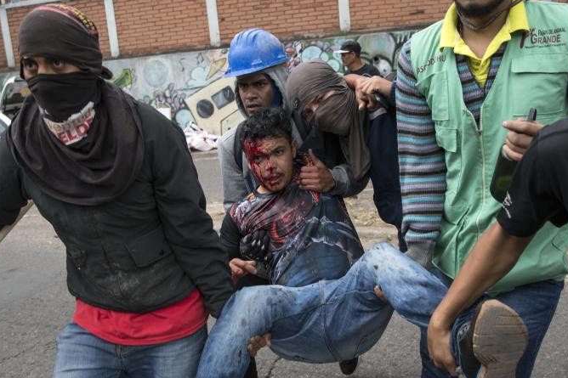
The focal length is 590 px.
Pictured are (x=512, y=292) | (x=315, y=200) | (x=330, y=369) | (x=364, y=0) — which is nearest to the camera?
(x=512, y=292)

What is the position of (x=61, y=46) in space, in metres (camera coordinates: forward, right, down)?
(1.85, -0.69, -0.44)

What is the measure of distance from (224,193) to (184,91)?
40.9 ft

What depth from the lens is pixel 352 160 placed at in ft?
8.30

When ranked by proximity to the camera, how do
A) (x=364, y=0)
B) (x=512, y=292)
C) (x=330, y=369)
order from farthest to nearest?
(x=364, y=0), (x=330, y=369), (x=512, y=292)

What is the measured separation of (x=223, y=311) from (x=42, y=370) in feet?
7.58

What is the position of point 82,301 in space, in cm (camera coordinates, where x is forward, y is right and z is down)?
(217, -74, 42)

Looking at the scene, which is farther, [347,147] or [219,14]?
[219,14]

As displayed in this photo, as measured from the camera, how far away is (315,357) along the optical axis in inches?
89.7

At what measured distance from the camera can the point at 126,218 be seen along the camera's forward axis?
2007mm

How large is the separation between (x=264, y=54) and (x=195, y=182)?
3.05ft

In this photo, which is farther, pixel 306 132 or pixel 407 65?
pixel 306 132

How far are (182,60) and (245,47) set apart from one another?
12405 mm

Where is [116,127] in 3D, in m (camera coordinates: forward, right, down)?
(1.95, -0.55, -0.20)

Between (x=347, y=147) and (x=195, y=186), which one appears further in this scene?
(x=347, y=147)

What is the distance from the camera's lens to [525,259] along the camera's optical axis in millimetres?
1850

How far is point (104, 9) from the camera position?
1494cm

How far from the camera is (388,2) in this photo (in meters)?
13.5

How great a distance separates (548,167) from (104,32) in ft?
49.8

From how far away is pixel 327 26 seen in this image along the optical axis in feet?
45.9

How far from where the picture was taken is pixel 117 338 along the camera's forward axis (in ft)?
6.84

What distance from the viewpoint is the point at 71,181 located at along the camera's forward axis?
1969 mm

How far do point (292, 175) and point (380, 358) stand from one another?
1.61m
